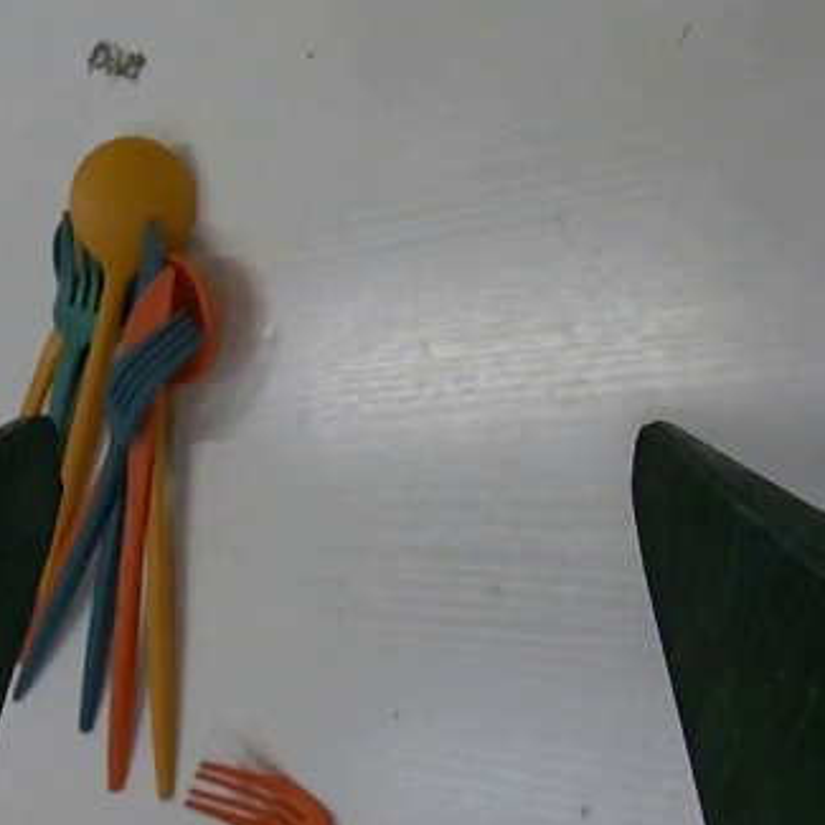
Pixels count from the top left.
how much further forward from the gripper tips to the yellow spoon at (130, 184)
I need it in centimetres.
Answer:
Approx. 16.2 cm.
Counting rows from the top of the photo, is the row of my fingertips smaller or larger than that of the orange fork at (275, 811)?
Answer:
Smaller.
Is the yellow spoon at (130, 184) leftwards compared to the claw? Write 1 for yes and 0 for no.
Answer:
1
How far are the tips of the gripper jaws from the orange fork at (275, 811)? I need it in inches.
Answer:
Approx. 8.6 in.
